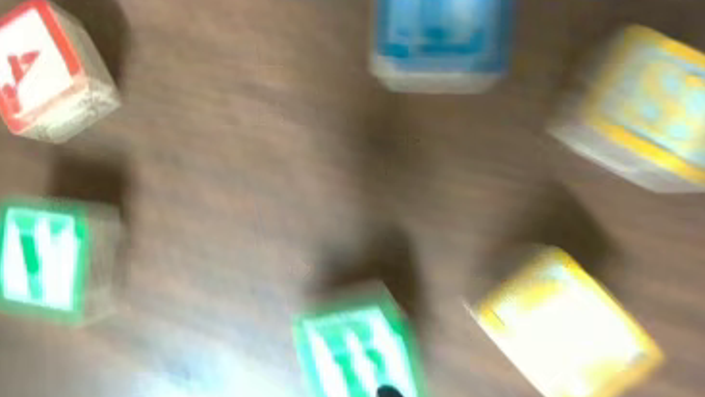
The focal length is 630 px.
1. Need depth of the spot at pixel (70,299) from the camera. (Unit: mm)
The depth is 175 millimetres.
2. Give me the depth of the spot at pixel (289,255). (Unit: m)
I'd say 0.207 metres.
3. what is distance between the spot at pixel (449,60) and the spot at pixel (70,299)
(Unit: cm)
Estimated: 12.9 centimetres.
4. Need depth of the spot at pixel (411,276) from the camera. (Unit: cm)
About 20.7 centimetres.
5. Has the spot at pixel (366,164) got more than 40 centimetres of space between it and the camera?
No
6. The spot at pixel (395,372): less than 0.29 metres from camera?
Yes
